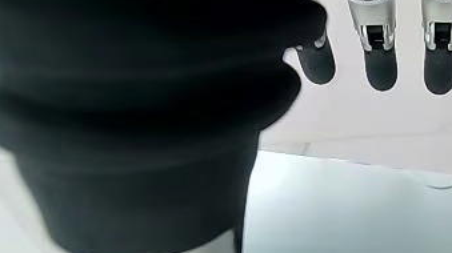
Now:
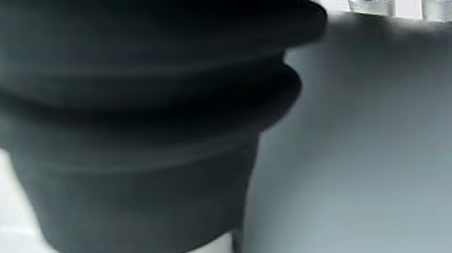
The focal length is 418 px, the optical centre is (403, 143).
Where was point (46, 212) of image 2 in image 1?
on the gripper
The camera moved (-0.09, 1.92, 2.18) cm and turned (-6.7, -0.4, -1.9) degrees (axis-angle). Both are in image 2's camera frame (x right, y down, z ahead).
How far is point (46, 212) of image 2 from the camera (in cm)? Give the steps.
In image 1: it moves with the camera, so can't triangulate
Depth by eye ≈ 6.2 cm
